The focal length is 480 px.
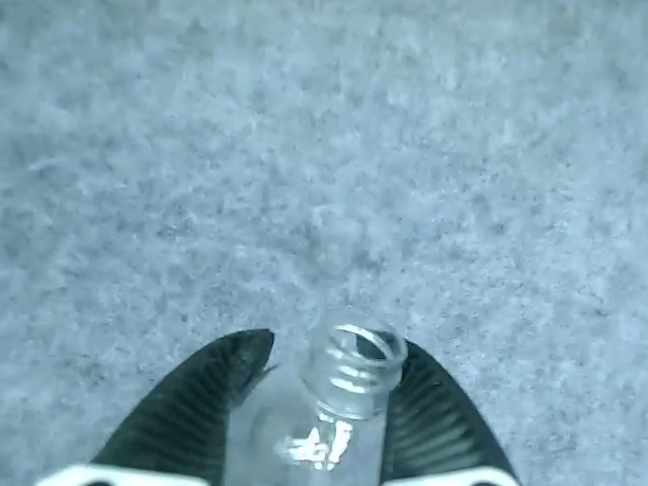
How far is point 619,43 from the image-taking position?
0.507 ft

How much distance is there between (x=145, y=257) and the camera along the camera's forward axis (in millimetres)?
134

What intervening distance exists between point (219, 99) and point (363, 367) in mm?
83

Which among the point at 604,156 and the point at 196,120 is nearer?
the point at 196,120

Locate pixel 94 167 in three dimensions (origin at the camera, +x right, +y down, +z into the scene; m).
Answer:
(-0.061, -0.020, 0.130)

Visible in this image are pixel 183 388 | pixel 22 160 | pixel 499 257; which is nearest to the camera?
pixel 183 388

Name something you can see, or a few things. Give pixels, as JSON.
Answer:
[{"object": "open bottle", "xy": [353, 383]}]

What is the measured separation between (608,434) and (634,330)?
38 mm

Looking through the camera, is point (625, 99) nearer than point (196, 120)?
No

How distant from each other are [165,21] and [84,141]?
39 millimetres

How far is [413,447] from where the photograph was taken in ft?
0.283

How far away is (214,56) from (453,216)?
8.5cm

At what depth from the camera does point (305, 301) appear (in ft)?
0.470

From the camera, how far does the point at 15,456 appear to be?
0.436 ft

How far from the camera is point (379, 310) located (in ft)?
0.484

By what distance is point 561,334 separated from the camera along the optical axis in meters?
0.160

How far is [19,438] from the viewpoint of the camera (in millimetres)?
133

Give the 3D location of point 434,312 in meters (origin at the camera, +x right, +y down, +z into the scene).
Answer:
(0.035, 0.022, 0.151)
